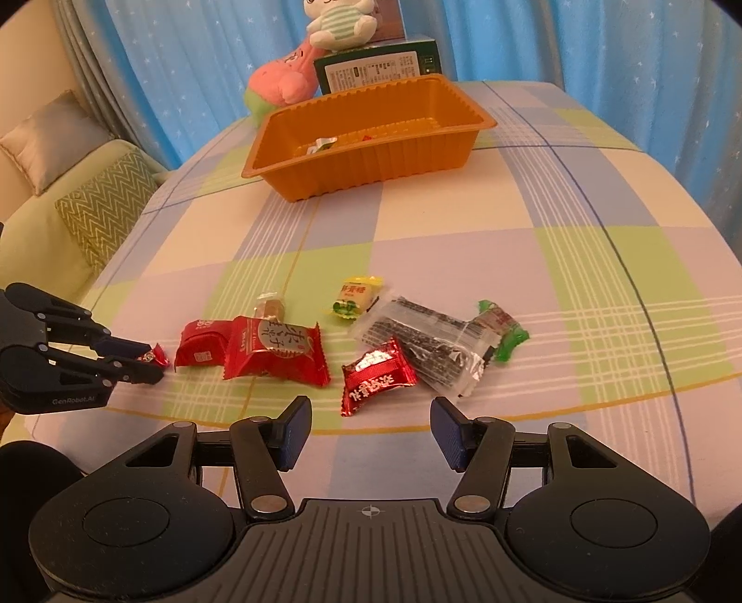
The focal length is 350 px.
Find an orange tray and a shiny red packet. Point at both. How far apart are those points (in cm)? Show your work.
Orange tray: at (371, 162), depth ≈ 34.0 cm
Shiny red packet: at (375, 373), depth ≈ 19.8 cm
Difference in the image plane ≈ 19.7 cm
Depth difference = 34.0 - 19.8 = 14.2 cm
Distance = sqrt(difference in the image plane^2 + depth difference^2) = sqrt(19.7^2 + 14.2^2) = 24.3 cm
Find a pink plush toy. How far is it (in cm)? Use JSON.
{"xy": [283, 78], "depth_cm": 52.1}
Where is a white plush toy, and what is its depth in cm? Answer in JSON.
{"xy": [343, 23], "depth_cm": 41.3}
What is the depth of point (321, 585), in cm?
3.8
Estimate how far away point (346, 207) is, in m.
0.351
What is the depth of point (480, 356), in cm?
19.4
